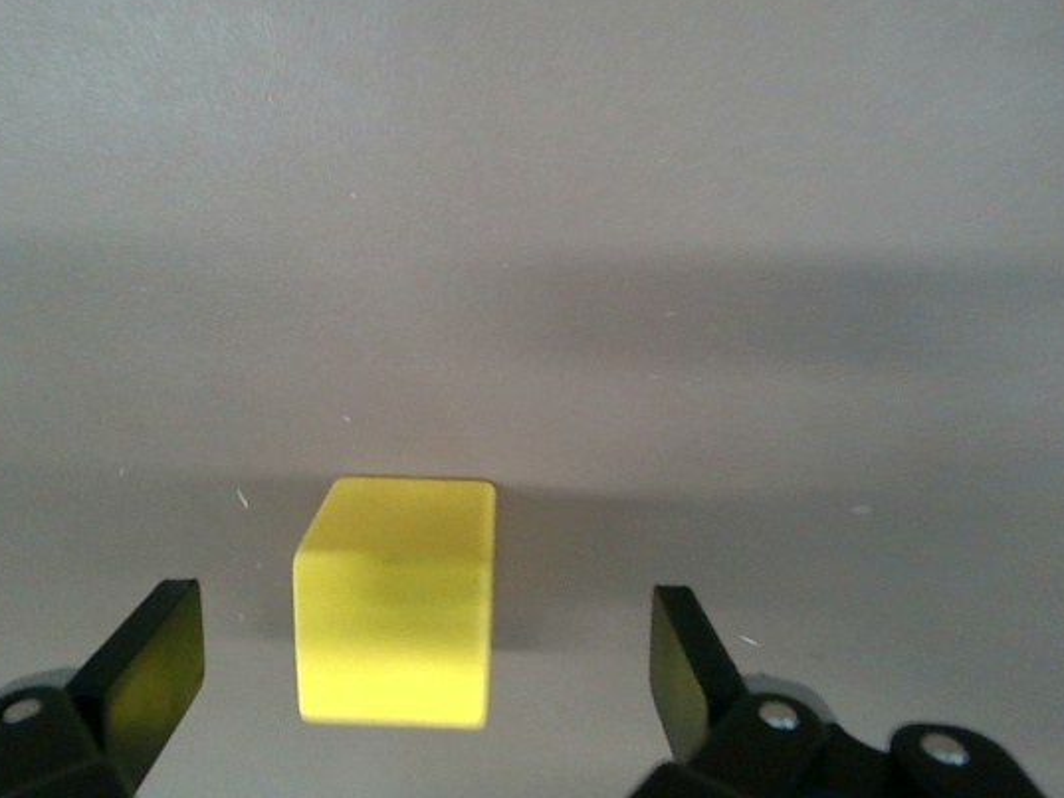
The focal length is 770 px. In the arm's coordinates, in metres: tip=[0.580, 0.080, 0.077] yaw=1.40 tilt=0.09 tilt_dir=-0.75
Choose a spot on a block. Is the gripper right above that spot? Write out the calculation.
Block: at (393, 559)
Going straight down, the gripper lands at: (449, 521)
Offset right in the image ≈ -0.012 m
Offset up in the image ≈ -0.004 m
Image right, in the arm's axes = (cos(yaw), sin(yaw)) = (cos(1.40), sin(1.40)) = (0.170, 0.985)
Image up, in the arm's axes = (-sin(yaw), cos(yaw)) = (-0.985, 0.170)
Move = offset right × image right + offset up × image up = -0.012 × (0.170, 0.985) + (-0.004) × (-0.985, 0.170) = (0.002, -0.013) m
Target = tip + move = (0.580, 0.080) + (0.002, -0.013) = (0.582, 0.067) m
Length of the move = √(0.002² + (-0.013)²) = 0.013 m
Lined up (within 0.02 m)? 0.013 < 0.02, so yes
